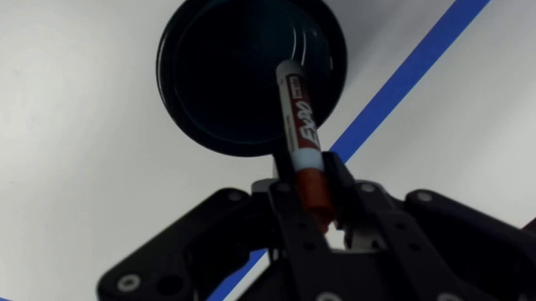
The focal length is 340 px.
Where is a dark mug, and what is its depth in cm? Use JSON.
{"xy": [235, 68], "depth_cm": 25.9}
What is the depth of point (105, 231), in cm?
34.8
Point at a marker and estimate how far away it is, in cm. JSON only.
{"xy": [298, 114], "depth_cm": 18.5}
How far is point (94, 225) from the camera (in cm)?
34.4
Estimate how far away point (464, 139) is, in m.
0.325
